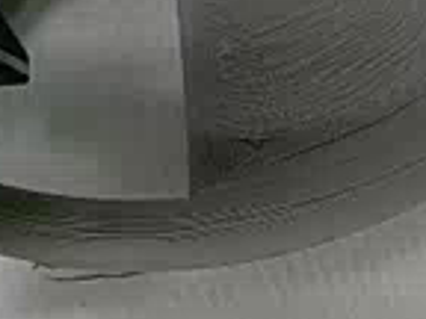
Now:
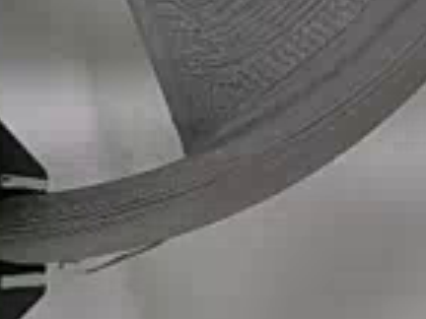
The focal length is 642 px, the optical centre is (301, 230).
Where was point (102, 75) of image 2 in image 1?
out of view
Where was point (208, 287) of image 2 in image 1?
out of view
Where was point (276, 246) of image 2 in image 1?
out of view
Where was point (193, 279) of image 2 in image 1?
out of view
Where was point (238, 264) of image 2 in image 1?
out of view
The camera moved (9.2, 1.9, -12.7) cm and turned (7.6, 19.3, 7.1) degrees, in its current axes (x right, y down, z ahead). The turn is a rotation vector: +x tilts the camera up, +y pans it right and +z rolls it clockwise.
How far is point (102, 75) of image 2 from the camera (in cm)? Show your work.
In image 1: out of view, so can't triangulate
Depth ≈ 34.1 cm
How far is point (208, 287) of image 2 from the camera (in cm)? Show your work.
In image 1: out of view, so can't triangulate
Depth ≈ 33.7 cm
